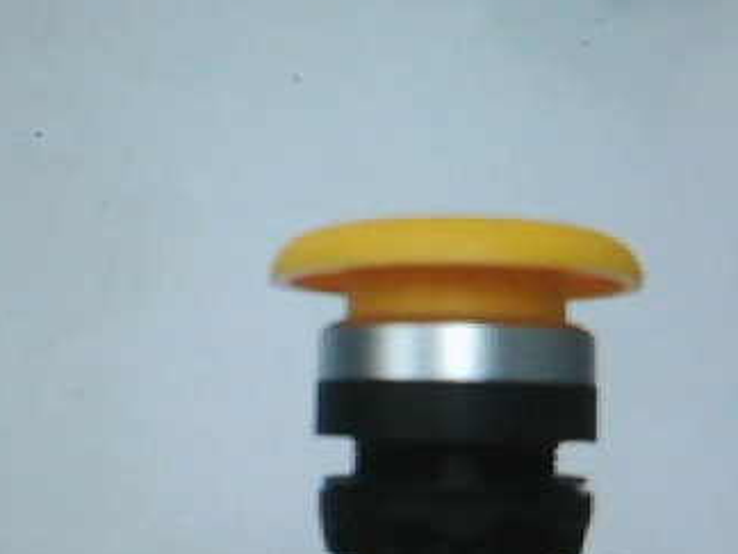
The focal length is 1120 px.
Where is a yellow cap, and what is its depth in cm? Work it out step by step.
Location: (427, 267)
Opposite edges: (274, 268), (641, 273)
Size in the image = sqrt((641 - 274)^2 + (273 - 268)^2) = 367 px
Actual size: about 3.6 cm
Distance from the camera = focal length * actual size / size in the image = 1120 * 3.6 / 367 = 11.0 cm
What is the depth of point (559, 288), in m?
0.111
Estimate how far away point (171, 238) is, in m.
0.280
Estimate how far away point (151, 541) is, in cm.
26.1
